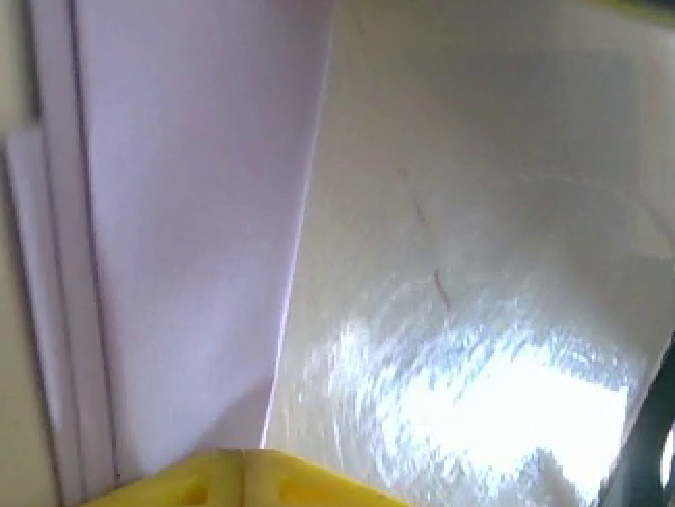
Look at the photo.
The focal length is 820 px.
**Question:** how far is it the surface at (372, 239) to the purple sheet at (185, 171)
Tell me briefly.
**Answer:** Looks like 0.042 m.

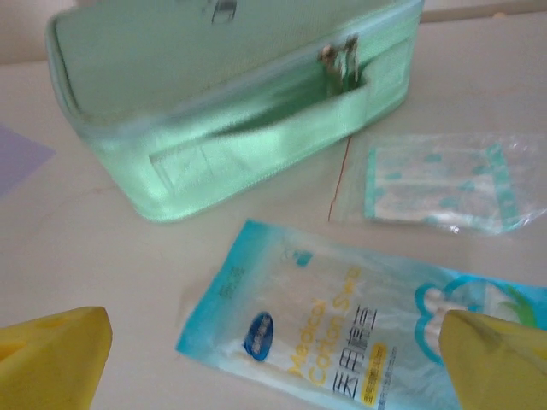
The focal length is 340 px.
**Question:** how far is it the blue packet at (342, 328) to the surface at (407, 247)
Tell me briefly.
**Answer:** Looks like 0.067 m.

